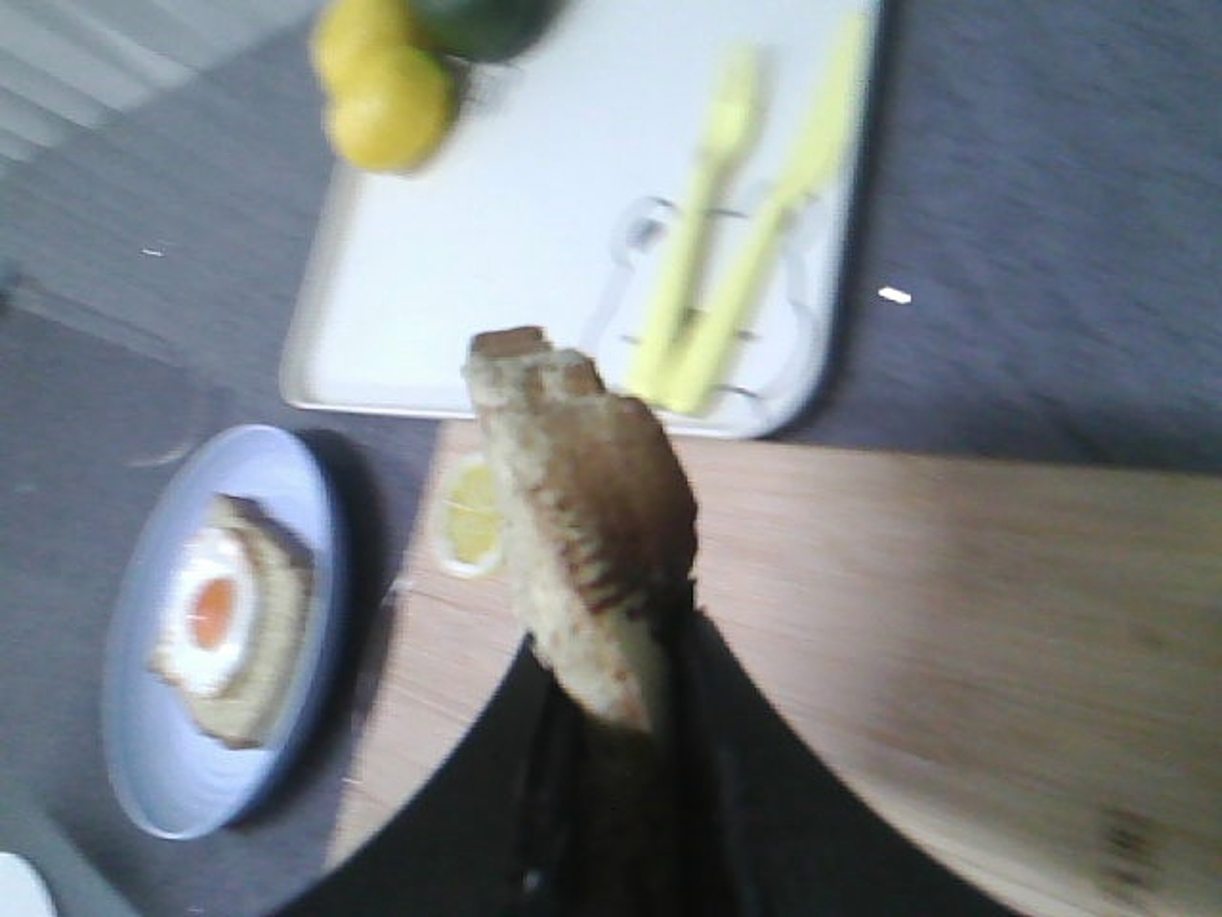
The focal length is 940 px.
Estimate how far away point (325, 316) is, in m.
0.58
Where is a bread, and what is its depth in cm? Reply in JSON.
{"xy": [596, 497], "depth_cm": 9.9}
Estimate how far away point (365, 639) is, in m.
0.46
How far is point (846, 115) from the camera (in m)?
0.36
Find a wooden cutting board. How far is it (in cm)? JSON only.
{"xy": [986, 639], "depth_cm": 25.3}
